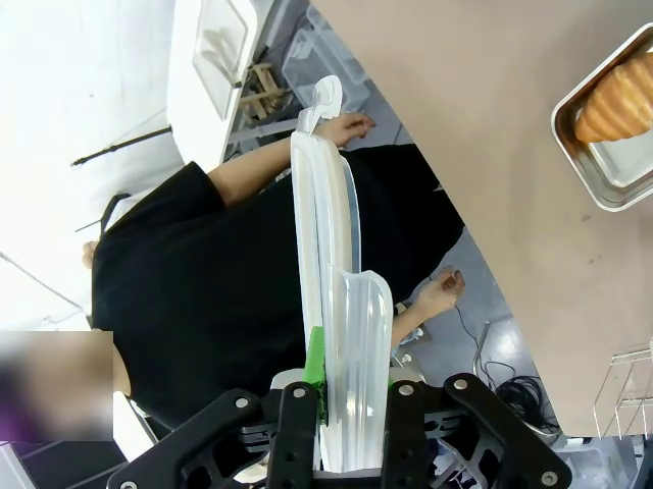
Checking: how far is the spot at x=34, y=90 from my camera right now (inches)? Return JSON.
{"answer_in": 60.4}
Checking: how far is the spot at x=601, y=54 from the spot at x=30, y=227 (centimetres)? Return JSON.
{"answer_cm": 363.7}
